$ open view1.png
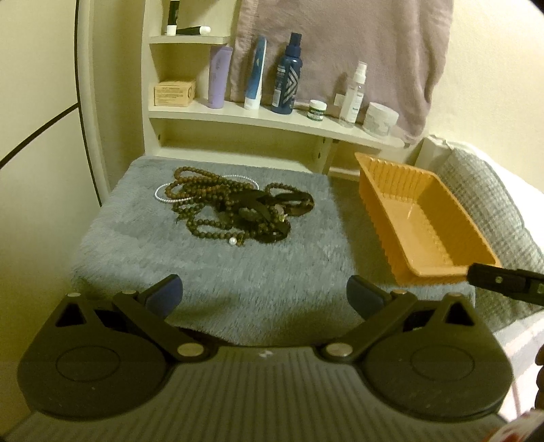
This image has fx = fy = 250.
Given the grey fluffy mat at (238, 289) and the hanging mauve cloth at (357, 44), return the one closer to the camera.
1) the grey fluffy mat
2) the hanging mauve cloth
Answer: 1
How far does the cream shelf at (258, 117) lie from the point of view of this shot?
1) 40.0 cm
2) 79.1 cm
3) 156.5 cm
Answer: 1
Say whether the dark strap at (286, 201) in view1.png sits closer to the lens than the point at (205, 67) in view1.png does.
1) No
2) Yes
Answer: 2
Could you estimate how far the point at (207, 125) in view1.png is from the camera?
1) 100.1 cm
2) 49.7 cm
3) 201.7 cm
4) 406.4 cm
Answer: 2
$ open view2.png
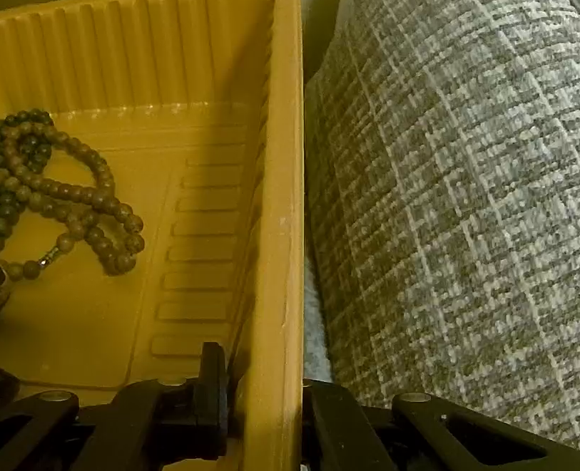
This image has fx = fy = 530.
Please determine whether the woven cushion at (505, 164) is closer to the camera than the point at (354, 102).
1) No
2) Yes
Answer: 2
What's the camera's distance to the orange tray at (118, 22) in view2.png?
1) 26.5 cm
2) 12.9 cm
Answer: 1
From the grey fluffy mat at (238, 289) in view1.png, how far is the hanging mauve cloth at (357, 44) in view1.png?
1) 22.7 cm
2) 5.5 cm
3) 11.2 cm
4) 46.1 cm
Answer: 4
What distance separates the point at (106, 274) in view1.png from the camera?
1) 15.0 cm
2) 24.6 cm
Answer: 2
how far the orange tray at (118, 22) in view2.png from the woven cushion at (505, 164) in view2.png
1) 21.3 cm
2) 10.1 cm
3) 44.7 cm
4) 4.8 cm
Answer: 1
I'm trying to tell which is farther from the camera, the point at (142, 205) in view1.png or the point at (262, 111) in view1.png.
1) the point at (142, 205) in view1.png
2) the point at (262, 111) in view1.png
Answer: 2
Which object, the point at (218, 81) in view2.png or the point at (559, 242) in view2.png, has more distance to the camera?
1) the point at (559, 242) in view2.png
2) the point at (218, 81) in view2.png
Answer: 2
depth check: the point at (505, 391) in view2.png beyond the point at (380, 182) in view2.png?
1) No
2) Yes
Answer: 1
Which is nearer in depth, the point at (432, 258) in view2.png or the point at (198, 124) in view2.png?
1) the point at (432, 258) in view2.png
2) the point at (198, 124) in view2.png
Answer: 1
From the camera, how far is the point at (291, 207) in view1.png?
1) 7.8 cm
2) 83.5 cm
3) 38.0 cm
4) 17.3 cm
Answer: 3
